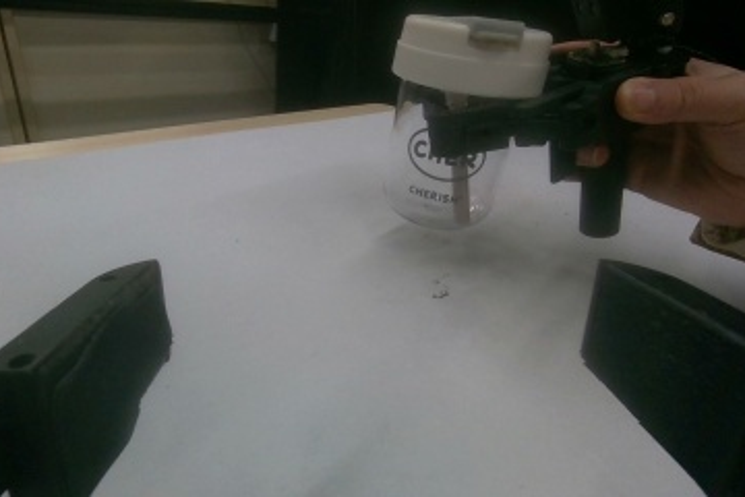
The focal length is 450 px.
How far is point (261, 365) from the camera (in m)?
0.205
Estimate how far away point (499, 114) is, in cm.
21.7
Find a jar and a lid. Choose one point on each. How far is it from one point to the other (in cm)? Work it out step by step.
Jar: pixel (443, 168), depth ≈ 25.6 cm
Lid: pixel (470, 54), depth ≈ 21.8 cm
Gap in the image plane ≈ 4.9 cm
Depth gap = 25.6 - 21.8 = 3.8 cm
Distance = √(gap in the image plane² + depth gap²) = √(4.9² + 3.8²) = 6.2 cm
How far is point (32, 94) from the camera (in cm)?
130.8
